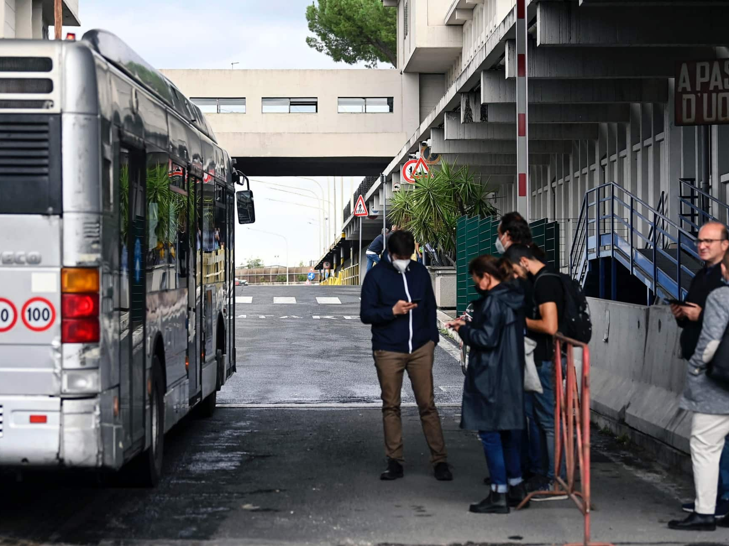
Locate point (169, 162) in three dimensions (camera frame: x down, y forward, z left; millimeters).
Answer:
(-784, 8862, 1380)

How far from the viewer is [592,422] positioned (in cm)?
1230

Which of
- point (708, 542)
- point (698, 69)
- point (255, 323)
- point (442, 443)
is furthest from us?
point (255, 323)

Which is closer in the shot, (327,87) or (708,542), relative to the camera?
(708,542)

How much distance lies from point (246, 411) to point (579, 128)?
15.4 meters

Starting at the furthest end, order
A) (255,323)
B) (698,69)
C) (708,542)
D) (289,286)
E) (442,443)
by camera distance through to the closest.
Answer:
(289,286) > (255,323) > (698,69) > (442,443) > (708,542)

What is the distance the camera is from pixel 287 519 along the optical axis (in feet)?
25.1

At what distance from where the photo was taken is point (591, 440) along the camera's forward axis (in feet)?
36.6

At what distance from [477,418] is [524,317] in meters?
0.80

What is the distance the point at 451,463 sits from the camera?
9.99 metres

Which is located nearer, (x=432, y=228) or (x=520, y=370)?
(x=520, y=370)

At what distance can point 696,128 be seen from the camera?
20.3 metres

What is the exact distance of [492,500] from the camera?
7.80 m

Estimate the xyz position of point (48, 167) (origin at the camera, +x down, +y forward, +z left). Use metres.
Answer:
(-0.57, 6.80, 1.72)

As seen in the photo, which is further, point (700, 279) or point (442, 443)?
point (442, 443)

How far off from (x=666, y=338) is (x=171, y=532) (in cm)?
503

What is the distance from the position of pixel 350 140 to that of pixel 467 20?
8.09m

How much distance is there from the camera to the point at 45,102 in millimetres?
6824

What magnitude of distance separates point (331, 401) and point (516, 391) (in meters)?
6.65

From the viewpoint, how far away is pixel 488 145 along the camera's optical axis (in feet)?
101

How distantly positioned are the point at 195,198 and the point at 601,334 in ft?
16.2

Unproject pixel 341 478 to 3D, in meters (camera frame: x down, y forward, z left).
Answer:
(1.51, 9.19, 0.17)

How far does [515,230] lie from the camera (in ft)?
28.4
